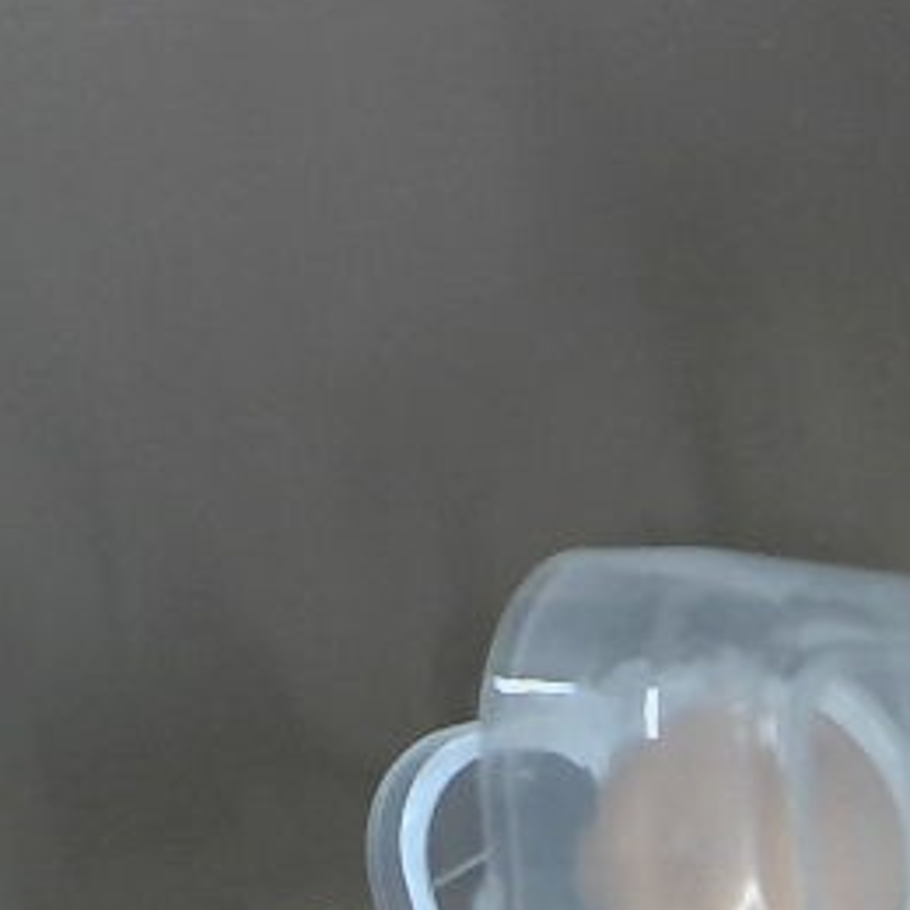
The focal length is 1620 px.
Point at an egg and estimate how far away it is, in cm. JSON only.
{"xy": [691, 876], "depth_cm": 22.0}
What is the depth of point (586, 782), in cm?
23.3
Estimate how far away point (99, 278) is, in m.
0.392
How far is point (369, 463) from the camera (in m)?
0.340
